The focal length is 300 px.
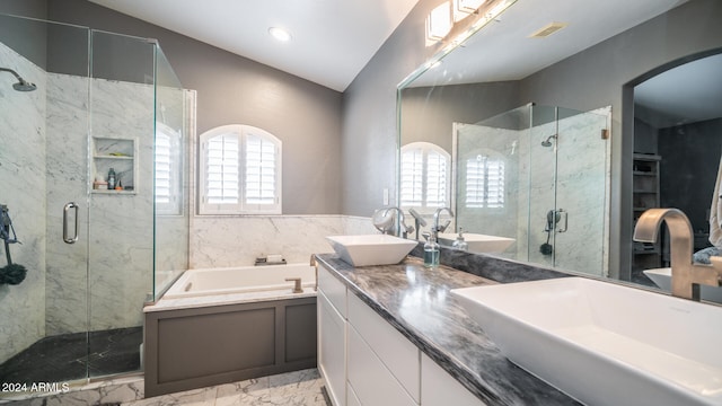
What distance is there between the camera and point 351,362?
4.18 ft

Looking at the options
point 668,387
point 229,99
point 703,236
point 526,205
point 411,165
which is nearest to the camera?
point 668,387

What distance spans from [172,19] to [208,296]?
253 cm

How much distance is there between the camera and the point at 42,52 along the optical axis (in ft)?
7.73

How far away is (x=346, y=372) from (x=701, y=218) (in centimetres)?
128

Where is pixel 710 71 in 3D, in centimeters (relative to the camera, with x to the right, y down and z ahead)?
(79, -30, 68)

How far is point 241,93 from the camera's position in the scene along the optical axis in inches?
127

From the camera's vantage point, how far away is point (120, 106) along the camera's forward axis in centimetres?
239

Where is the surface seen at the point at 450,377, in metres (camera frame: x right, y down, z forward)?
(0.18, 0.35, 0.61)

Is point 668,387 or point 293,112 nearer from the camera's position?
point 668,387

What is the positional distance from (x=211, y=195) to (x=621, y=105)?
126 inches

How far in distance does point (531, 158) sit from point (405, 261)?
0.87m

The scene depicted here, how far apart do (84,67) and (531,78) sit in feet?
10.3

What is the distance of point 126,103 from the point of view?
2.40 meters

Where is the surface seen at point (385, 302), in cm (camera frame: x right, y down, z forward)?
(8, 31, 95)

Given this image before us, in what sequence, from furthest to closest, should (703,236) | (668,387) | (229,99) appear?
(229,99) → (703,236) → (668,387)

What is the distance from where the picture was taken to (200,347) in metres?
1.98

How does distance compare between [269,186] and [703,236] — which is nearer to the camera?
[703,236]

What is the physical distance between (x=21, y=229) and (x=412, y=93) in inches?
112

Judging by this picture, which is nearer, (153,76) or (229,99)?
(153,76)

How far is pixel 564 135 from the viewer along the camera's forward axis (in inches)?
39.7

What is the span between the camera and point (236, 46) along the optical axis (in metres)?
3.05

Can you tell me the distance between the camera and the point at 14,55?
2.13 metres
